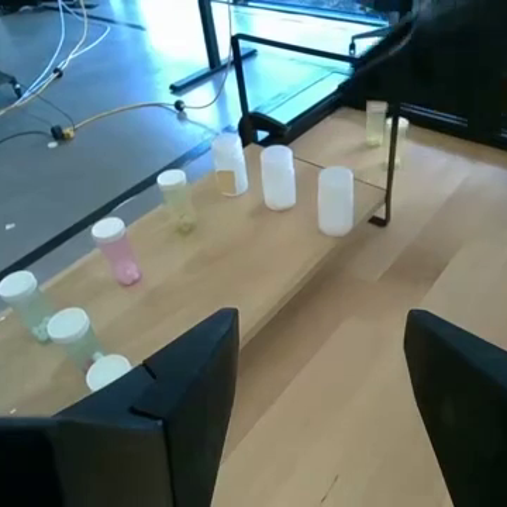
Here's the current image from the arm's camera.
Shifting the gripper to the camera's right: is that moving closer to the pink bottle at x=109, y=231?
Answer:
no
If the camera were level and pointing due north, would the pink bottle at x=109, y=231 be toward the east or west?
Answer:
west
